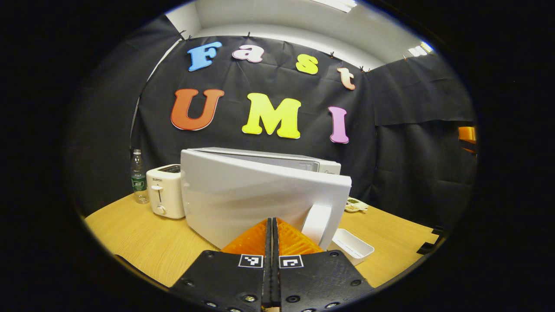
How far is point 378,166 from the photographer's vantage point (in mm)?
922

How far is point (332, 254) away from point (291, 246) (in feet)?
0.111

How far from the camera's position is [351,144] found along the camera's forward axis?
3.035ft

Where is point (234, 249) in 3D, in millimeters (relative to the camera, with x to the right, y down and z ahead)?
(-31, 78, 79)

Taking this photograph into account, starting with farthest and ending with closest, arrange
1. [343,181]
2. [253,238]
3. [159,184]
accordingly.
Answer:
[159,184] > [343,181] > [253,238]

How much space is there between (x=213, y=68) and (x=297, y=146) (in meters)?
0.835

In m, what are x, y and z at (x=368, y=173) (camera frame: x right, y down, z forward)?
(0.764, 0.143, 0.957)

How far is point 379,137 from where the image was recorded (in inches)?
36.60

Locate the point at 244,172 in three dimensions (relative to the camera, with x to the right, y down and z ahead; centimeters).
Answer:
(-3.9, 2.1, 17.1)

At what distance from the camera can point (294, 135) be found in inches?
32.99

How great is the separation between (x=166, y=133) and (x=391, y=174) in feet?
5.164

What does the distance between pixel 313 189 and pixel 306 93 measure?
0.919 metres

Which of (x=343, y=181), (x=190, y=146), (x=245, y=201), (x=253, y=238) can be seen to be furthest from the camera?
(x=190, y=146)

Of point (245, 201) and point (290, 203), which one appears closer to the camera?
point (290, 203)

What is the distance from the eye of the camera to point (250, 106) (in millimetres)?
768

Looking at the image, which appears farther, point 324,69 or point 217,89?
point 324,69

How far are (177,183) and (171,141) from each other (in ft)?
1.555

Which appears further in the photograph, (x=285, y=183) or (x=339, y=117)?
(x=339, y=117)

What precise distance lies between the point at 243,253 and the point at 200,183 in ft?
0.572

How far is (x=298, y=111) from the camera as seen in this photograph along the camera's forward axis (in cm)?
84.1

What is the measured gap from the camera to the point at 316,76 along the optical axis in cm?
87.6

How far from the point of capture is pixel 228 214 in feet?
0.616

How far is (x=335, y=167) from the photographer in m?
0.348
